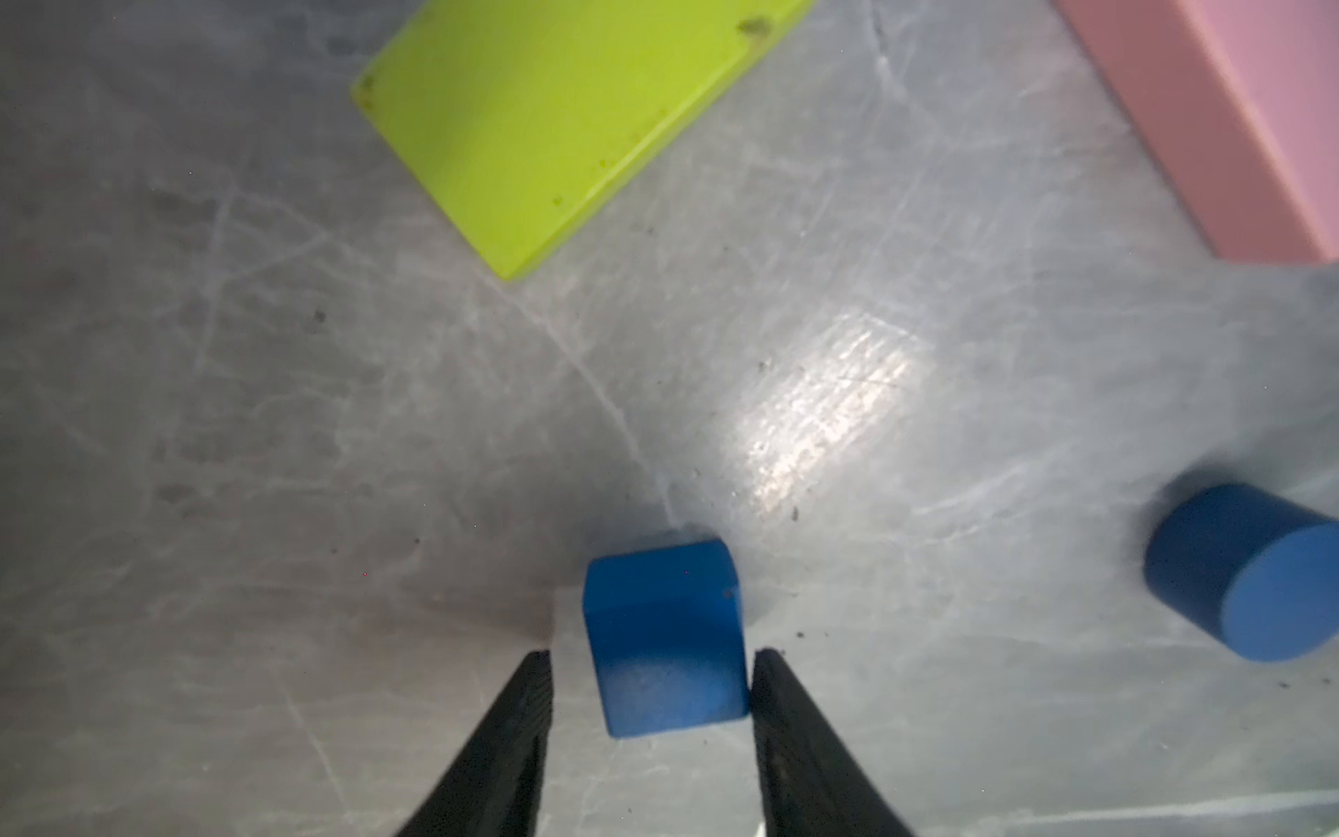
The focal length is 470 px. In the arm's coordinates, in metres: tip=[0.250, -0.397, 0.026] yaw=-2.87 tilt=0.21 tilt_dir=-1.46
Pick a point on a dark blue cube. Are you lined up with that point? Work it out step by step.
Dark blue cube: pixel (667, 637)
Going straight down, the gripper lands at: (648, 681)
Error right in the picture ≈ 0.003 m
Error up in the picture ≈ 0.013 m
Picture right, in the arm's axes = (cos(yaw), sin(yaw)) = (cos(-2.87), sin(-2.87)) = (-0.963, -0.268)
Picture up, in the arm's axes = (-sin(yaw), cos(yaw)) = (0.268, -0.963)
Move = error right × picture right + error up × picture up = 0.003 × (-0.963, -0.268) + 0.013 × (0.268, -0.963) = (0.001, -0.013) m
New position = tip + move = (0.250, -0.397) + (0.001, -0.013) = (0.251, -0.410) m
Distance to move = √(0.001² + (-0.013)²) = 0.013 m
Lined up (within 0.02 m)? 0.013 < 0.02, so yes
